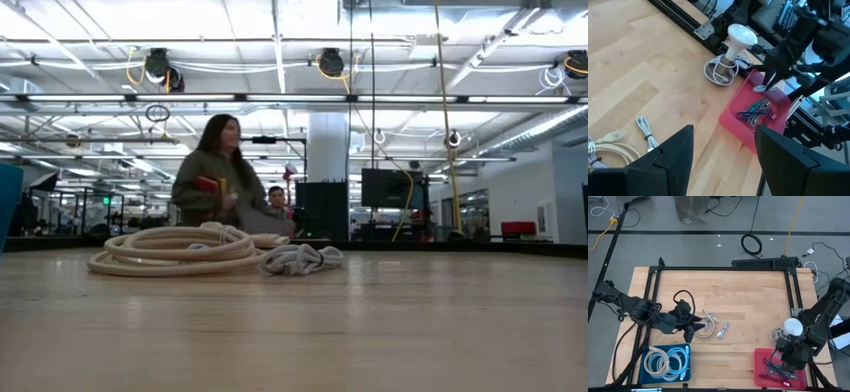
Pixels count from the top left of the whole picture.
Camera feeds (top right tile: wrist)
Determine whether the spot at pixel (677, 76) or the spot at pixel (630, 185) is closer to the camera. The spot at pixel (630, 185)
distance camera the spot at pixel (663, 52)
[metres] 0.555 m
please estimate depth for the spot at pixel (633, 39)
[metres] 0.520 m
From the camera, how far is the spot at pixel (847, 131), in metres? 0.692 m
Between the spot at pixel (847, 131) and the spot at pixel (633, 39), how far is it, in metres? 0.822 m
